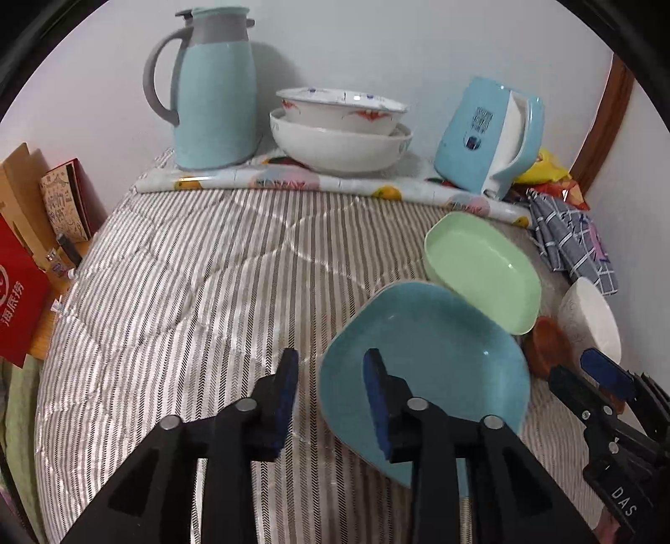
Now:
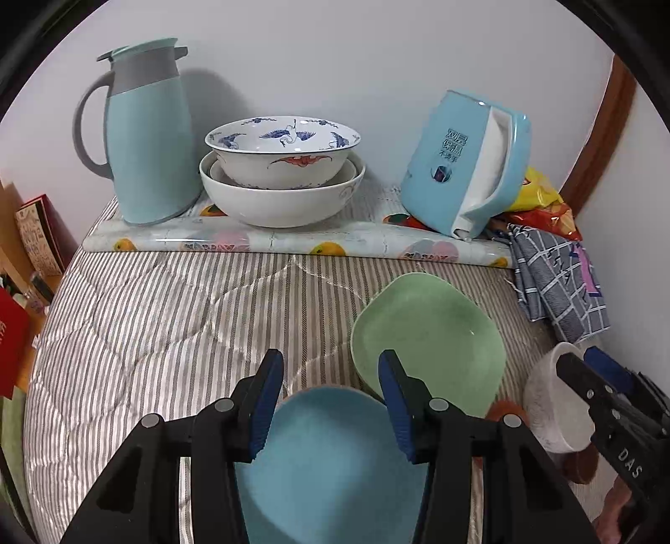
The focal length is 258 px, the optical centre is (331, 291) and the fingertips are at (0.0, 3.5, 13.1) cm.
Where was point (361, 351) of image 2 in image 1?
[429, 266]
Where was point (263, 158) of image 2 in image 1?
[338, 110]
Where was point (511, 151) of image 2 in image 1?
[529, 126]
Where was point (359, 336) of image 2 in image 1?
[426, 255]
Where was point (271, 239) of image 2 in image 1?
[339, 179]
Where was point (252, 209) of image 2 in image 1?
[328, 150]
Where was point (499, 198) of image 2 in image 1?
[521, 161]
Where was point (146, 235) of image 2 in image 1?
[212, 174]
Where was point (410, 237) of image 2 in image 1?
[451, 190]
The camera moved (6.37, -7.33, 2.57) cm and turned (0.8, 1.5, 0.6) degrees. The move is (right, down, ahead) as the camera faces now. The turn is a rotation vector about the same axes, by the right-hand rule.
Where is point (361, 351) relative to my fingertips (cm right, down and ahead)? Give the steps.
Same point in image 1: (429, 266)
Lens distortion: small
Corrected for the turn = (429, 266) rotated by (-0.8, -1.5, -0.6) degrees = (421, 269)
Disparity in y = 269 - 351 = -82 px
Pixels from centre = 269 - 291 = -22 px
Depth = (focal length * move down - pixels from centre * move ahead) / disparity = (258 * (-7.33) - (-22) * 2.57) / (-82) = (-1891.14 - (-56.54)) / (-82) = -1834.6 / (-82) = 22.4 cm
Right of the camera = (x - centre x) * depth / focal length = (361 - 331) * 22.4 / 258 = 2.6 cm
Down from the camera = (y - centre y) * depth / focal length = (351 - 291) * 22.4 / 258 = 5.2 cm
Offset = (right, down, depth) - fingertips = (2.6, 5.2, 22.4) - (0.0, 3.5, 13.1) = (2.6, 1.7, 9.3) cm
Between the fingers? no
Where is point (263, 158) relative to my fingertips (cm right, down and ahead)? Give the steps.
Same point in image 1: (338, 110)
Lens distortion: too large to triangulate
Estimated depth ~ 20.6 cm
Right of the camera ~ -6.1 cm
Down from the camera ~ -12.0 cm
Offset = (right, down, depth) - fingertips = (-6.1, -12.0, 20.6) - (0.0, 3.5, 13.1) = (-6.1, -15.5, 7.5) cm
Between the fingers? no
